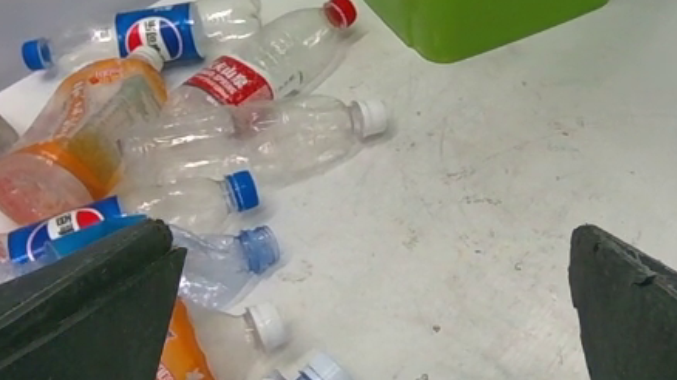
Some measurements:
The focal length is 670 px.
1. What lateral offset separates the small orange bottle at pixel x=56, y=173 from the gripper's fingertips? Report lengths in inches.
Left: 9.4in.
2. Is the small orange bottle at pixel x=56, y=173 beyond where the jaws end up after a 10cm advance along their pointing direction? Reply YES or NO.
YES.
